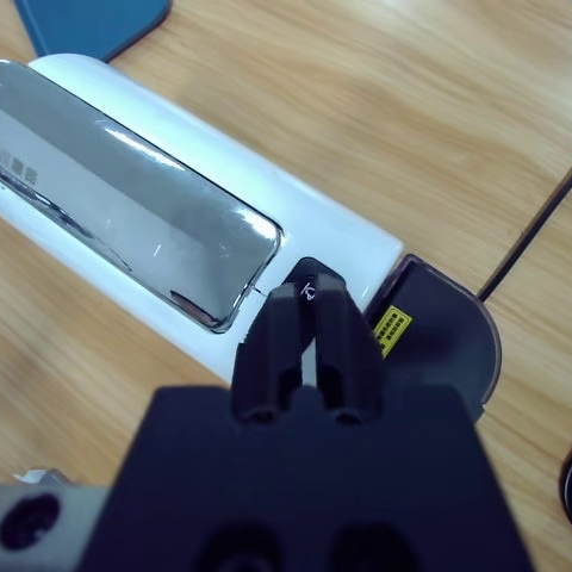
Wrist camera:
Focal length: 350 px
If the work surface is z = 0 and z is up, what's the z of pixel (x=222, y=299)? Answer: 222mm
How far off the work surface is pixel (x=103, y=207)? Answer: 221mm
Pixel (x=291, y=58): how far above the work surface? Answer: 0mm
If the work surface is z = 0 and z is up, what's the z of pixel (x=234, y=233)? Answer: 221mm
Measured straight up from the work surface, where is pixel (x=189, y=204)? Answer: 221mm
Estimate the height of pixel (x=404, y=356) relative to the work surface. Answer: 168mm
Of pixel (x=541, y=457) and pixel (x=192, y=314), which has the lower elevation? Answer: Pixel (x=541, y=457)
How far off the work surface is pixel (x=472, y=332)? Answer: 168mm
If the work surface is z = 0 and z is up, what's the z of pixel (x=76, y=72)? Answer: 209mm
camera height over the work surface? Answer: 348mm
